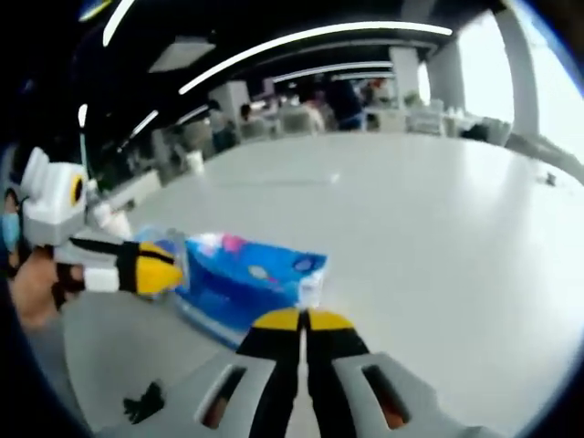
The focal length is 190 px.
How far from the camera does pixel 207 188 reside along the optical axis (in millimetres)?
486

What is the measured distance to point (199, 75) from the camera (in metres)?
2.979

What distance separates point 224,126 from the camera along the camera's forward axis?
122.05 inches

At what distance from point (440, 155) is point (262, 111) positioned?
336.1cm

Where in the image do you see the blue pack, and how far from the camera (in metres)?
(245,281), 0.143 metres

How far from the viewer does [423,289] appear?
14.0 cm

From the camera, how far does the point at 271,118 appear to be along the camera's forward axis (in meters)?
2.755

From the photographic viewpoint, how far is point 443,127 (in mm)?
2038

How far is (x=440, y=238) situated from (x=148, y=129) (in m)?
5.318

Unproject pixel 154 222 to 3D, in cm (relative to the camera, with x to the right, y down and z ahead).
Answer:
(-36.2, -0.1, 38.0)

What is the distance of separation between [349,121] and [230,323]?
99.84 inches

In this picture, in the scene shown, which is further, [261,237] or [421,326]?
[261,237]

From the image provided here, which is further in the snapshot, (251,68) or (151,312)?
(251,68)

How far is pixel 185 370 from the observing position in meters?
0.107

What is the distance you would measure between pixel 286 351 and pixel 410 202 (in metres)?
0.270

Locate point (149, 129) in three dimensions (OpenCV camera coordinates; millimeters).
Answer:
(-3631, -2240, 3157)

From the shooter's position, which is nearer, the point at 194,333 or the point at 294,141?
the point at 194,333

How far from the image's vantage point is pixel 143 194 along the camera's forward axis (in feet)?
5.021
